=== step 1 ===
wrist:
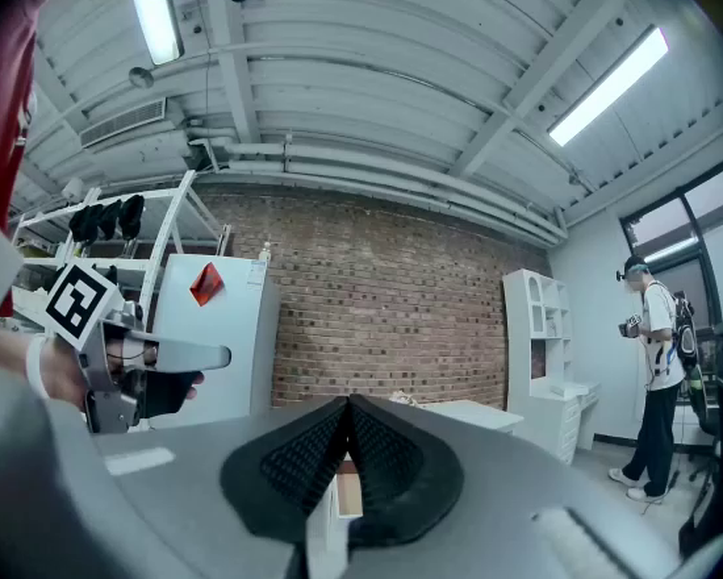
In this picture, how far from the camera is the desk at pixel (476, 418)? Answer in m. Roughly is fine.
1.0 m
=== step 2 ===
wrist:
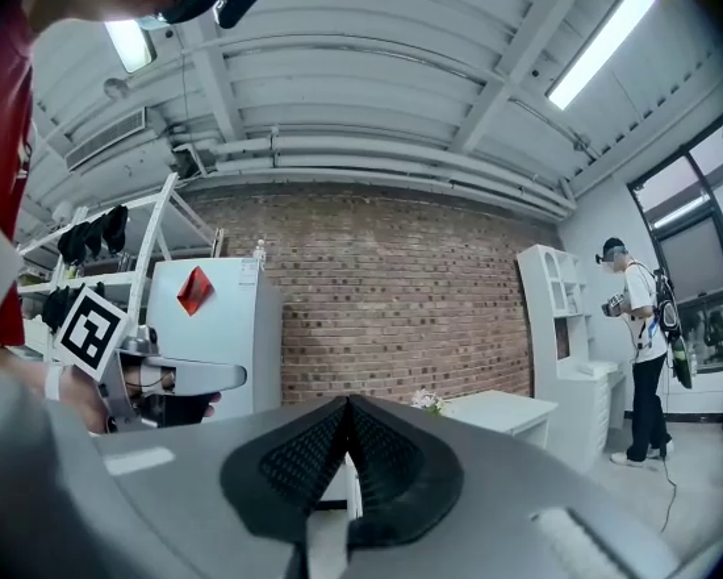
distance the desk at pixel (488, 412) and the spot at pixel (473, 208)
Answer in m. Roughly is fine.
1.8 m
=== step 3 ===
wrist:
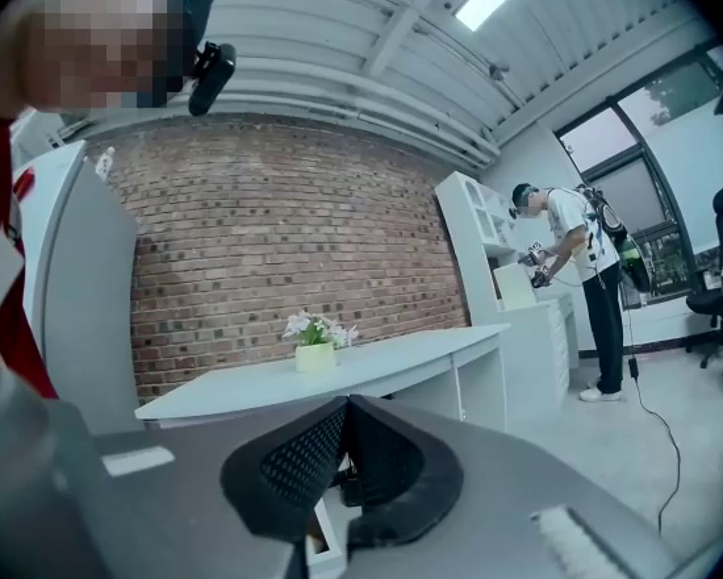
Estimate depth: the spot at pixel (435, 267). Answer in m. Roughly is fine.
1.5 m
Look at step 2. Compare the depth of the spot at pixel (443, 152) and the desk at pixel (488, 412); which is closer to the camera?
the desk at pixel (488, 412)
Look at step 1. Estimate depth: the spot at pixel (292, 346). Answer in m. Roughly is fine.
1.3 m
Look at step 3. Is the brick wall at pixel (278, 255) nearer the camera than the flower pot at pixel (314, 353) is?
no
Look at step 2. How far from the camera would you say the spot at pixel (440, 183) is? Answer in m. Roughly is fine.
1.6 m
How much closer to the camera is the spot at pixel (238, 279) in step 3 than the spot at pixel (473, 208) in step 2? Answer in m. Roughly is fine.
0.9 m
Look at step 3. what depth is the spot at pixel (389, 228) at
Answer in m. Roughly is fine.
1.4 m
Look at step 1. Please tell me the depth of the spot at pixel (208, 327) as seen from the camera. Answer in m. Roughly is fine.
0.7 m
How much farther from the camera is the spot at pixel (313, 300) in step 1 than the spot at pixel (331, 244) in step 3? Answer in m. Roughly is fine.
0.3 m
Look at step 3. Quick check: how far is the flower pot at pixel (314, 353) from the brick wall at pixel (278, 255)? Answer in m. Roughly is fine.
0.7 m
